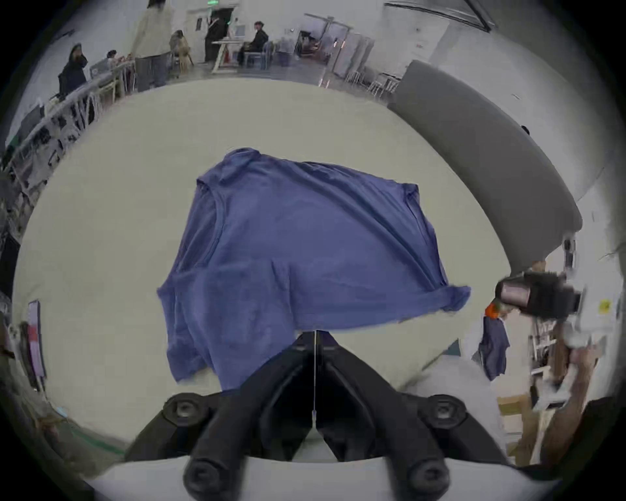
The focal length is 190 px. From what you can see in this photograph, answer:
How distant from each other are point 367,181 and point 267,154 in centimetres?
25.4

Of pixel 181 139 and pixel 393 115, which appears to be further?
pixel 393 115

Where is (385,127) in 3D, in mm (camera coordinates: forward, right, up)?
(764, 364, 626)

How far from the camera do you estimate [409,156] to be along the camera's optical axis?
65.2 centimetres

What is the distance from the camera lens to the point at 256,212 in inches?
12.65

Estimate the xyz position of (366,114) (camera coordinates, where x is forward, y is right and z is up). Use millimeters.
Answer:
(795, 283, 730)

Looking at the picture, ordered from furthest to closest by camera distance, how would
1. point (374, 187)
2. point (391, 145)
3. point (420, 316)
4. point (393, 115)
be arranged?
1. point (393, 115)
2. point (391, 145)
3. point (374, 187)
4. point (420, 316)

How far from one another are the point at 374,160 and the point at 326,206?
0.300m

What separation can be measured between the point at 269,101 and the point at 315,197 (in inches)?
22.40

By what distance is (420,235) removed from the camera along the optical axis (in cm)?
39.8

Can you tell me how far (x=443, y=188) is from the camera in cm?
62.1

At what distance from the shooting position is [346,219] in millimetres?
367

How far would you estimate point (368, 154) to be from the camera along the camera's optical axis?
20.99 inches

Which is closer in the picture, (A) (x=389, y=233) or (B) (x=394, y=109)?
(A) (x=389, y=233)

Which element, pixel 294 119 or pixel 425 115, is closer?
pixel 294 119

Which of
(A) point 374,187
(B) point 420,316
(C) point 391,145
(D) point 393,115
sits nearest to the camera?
(B) point 420,316

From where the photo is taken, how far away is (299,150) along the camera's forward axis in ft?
1.438

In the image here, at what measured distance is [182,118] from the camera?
1.332 ft

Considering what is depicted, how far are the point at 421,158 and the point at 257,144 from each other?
2.378 ft

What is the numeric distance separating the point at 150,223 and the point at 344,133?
63.2cm

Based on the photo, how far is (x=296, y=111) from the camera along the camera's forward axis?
577 millimetres

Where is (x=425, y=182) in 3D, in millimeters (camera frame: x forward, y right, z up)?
(577, 413, 255)

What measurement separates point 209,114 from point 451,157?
1.218 metres
